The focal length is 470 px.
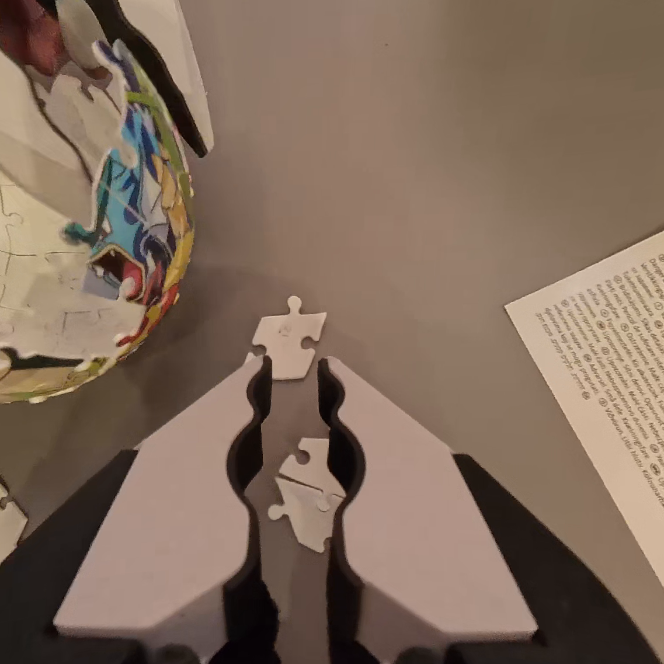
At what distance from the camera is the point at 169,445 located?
91mm

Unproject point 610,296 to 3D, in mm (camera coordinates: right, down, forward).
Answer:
(99, -9, 182)

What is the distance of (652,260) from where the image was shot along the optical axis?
183 mm

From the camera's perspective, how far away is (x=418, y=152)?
0.693 ft

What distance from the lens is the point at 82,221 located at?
0.508 ft

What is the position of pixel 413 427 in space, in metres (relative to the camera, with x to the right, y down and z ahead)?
(0.017, 0.022, 0.102)

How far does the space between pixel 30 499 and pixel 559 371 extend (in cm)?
22.0

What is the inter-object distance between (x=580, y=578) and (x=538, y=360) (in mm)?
119

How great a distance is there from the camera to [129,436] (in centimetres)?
18.9

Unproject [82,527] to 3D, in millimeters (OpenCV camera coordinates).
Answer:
(-41, 33, 70)

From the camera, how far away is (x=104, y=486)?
0.079m

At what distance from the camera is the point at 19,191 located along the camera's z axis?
0.190m

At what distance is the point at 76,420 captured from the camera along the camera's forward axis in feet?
0.638

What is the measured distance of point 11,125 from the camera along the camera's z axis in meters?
0.137
